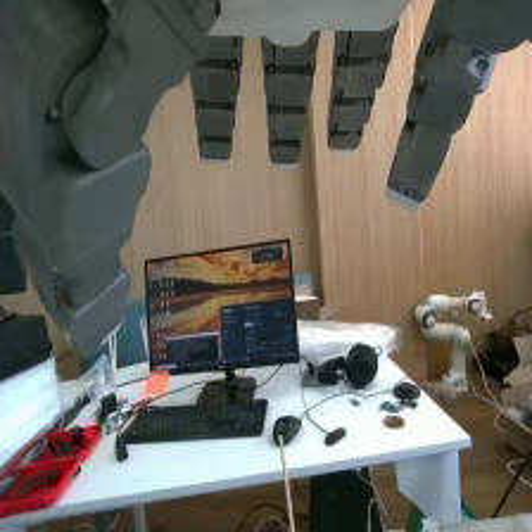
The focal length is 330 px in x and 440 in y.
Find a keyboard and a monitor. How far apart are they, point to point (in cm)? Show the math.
Keyboard: at (195, 421), depth ≈ 100.9 cm
Monitor: at (229, 309), depth ≈ 115.7 cm
Offset in the image plane ≈ 26.1 cm
Depth offset = 115.7 - 100.9 = 14.8 cm
Straight-line distance = √(offset in the image plane² + depth offset²) = √(26.1² + 14.8²) = 30.0 cm
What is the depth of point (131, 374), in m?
1.47
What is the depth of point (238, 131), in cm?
289.0
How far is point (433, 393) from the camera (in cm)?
260.8
